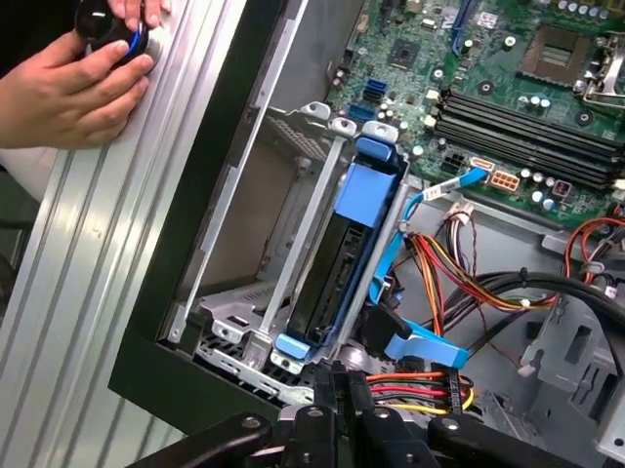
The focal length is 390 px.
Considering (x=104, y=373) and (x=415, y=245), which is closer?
(x=415, y=245)

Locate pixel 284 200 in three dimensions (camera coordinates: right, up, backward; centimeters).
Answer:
(-2.5, 3.5, -35.3)

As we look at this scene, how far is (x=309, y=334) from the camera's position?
0.198 m

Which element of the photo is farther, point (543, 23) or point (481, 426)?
point (543, 23)

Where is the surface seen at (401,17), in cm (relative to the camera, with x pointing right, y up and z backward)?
(7.5, 18.6, -32.0)

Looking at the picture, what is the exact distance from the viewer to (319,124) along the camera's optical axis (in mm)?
210

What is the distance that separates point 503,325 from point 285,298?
20.7 cm

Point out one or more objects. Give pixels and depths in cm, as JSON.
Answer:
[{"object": "disk", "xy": [332, 268], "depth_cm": 19.6}]

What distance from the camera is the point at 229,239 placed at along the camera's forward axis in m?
0.262

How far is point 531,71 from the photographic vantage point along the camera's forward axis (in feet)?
0.985

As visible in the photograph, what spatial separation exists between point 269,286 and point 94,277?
8.62 inches

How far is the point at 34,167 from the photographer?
2.284ft

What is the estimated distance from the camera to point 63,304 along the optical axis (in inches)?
16.44

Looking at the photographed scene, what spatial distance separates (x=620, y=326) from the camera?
8.16 inches

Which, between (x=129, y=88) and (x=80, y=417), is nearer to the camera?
(x=129, y=88)

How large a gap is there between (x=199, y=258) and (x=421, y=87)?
236 mm

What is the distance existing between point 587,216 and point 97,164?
0.461m

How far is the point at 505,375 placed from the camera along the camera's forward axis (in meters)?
0.317
